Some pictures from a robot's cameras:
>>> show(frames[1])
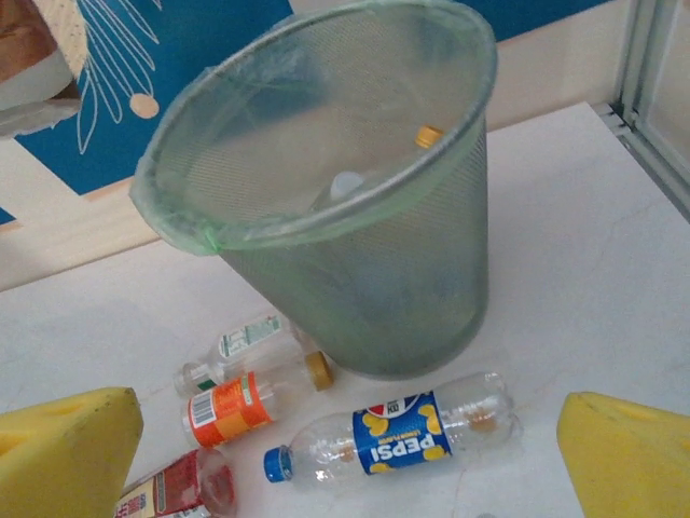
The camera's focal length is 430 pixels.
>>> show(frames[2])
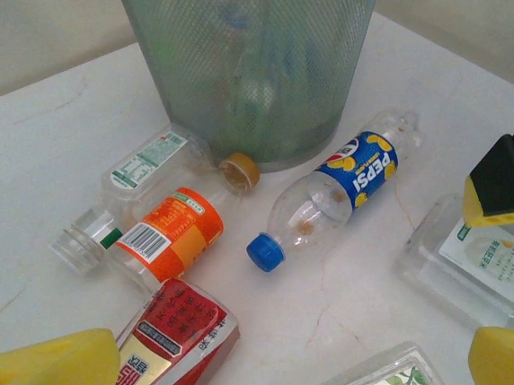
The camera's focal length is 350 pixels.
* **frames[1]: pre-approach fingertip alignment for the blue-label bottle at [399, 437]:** right: 0.045 m, down: 0.222 m
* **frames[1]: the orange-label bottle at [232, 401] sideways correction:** left: 0.116 m
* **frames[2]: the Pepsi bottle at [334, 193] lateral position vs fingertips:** right: 0.039 m
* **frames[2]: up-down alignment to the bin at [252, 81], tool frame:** up: 0.046 m
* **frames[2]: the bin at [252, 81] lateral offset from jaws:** left: 0.033 m
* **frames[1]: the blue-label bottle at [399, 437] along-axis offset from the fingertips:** 0.182 m
